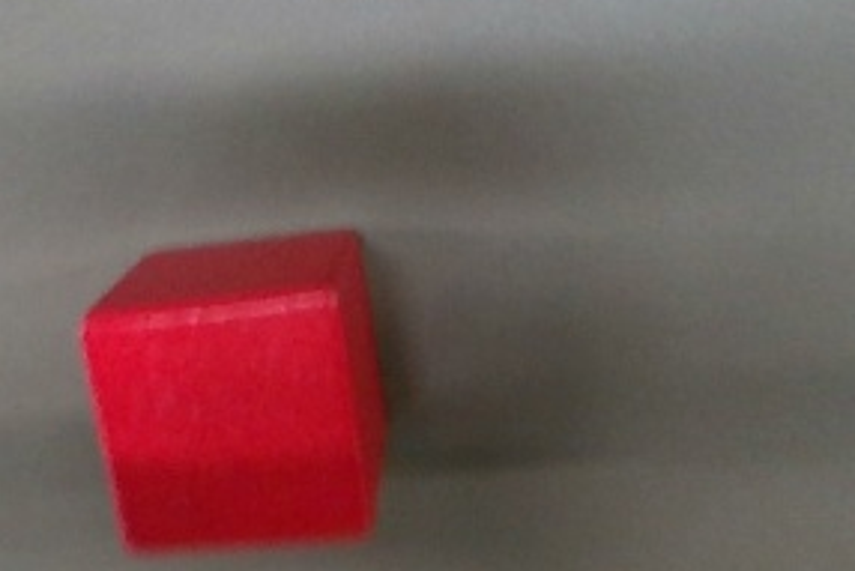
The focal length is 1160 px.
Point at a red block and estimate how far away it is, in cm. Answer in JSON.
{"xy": [231, 351], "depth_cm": 20.5}
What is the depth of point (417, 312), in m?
0.25
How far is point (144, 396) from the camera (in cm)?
20.9
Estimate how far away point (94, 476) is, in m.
0.27
